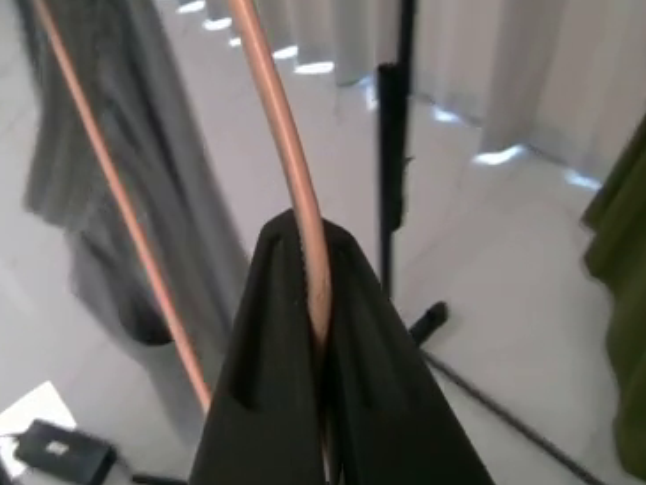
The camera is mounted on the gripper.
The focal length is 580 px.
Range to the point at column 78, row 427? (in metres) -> 1.19
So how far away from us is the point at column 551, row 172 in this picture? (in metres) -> 1.58
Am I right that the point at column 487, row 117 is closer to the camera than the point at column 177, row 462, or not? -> nope
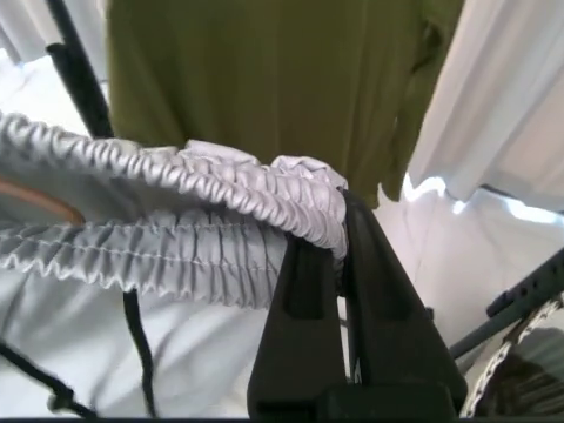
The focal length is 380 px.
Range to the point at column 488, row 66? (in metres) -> 0.97
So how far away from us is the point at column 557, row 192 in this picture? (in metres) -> 1.22
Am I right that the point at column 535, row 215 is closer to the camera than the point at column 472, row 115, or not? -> nope
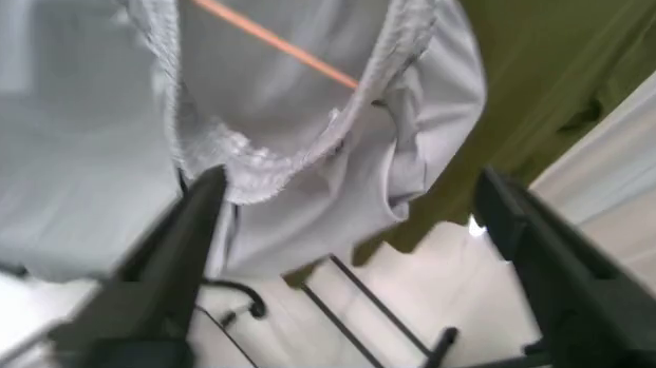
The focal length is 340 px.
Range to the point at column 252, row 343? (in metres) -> 0.94
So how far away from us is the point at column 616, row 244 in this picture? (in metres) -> 1.13
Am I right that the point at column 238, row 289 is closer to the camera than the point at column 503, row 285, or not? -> yep
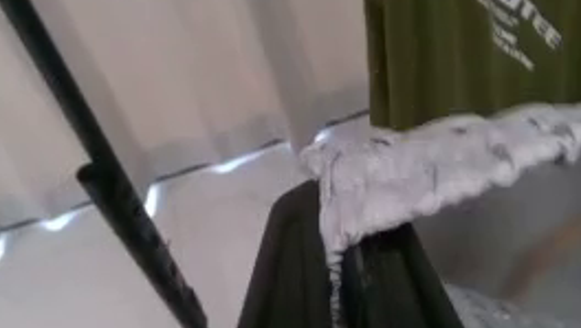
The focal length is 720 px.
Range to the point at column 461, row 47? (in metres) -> 0.66
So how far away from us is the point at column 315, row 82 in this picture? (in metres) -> 1.56
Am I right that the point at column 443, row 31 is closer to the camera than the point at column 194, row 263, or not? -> yep
